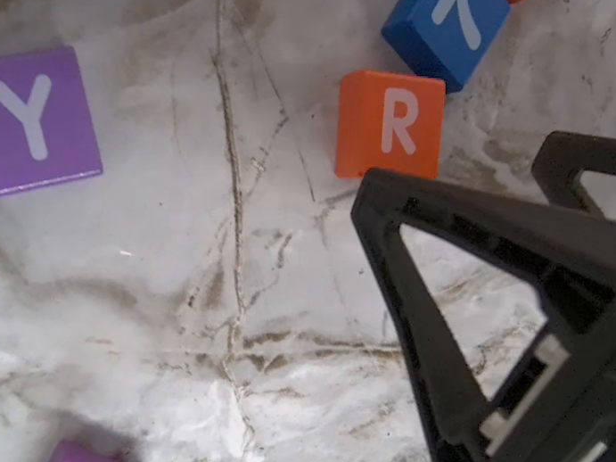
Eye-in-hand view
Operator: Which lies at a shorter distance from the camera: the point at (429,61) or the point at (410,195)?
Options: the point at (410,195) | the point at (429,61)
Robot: the point at (410,195)
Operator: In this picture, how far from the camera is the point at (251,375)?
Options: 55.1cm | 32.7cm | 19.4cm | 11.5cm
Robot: 19.4cm
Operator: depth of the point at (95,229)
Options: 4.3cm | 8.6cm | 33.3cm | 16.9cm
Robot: 16.9cm
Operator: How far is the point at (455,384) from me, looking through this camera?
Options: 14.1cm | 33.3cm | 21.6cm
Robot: 14.1cm
